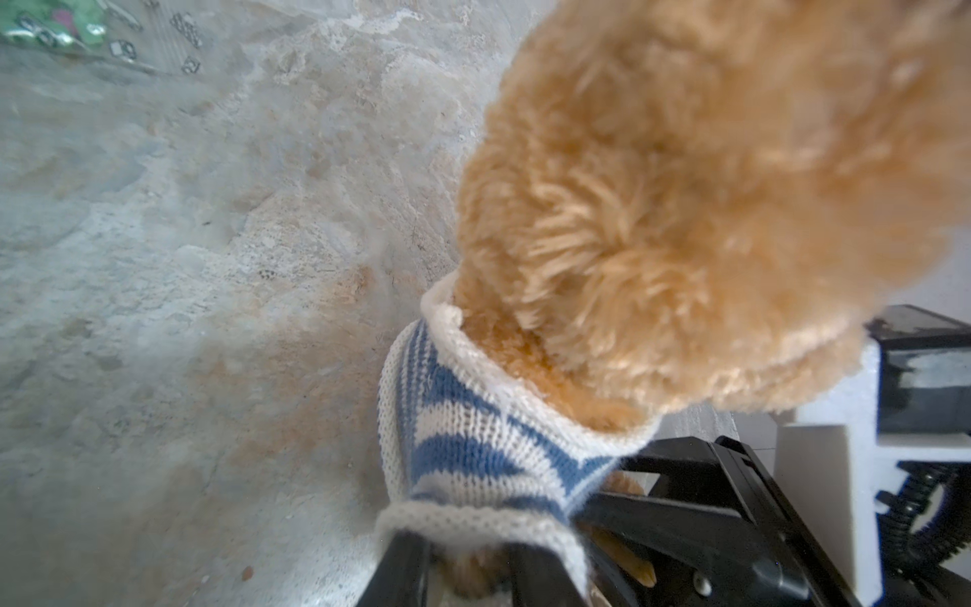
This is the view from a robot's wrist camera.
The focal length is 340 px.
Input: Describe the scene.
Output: A fluffy, light brown plush toy in a knitted blue and white garment is seen close up, with black gripper parts around it. Behind it is a mottled grey and tan stone-like surface. A clear and green plastic package is in the top left corner, and white and black equipment is on the right.
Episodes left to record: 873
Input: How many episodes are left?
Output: There are 873 episodes left to record.
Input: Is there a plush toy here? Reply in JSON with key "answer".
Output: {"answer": "yes"}
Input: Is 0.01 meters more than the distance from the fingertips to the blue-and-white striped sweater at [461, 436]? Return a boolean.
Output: False
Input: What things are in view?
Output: Plush toy, knitted garment, black gripper parts, plastic package, white and black equipment
